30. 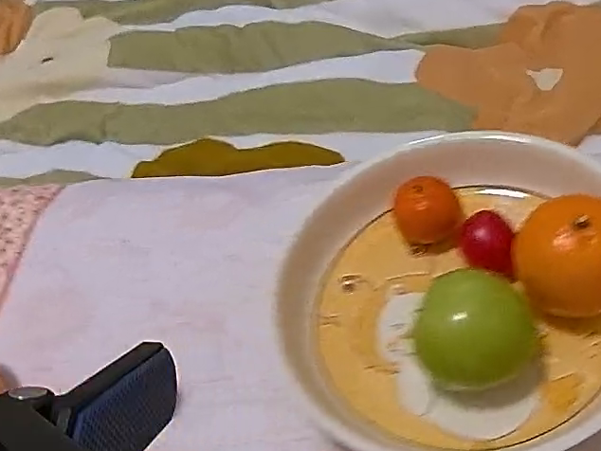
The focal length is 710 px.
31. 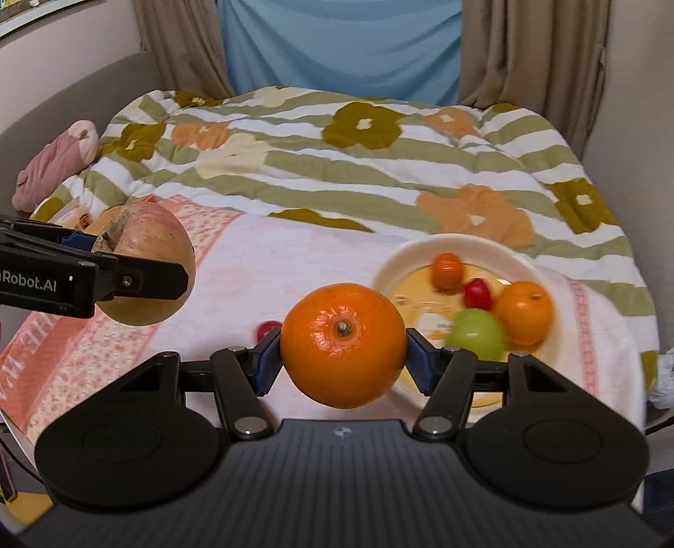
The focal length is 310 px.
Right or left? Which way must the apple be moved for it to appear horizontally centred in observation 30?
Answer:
left
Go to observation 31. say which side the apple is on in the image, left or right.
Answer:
right
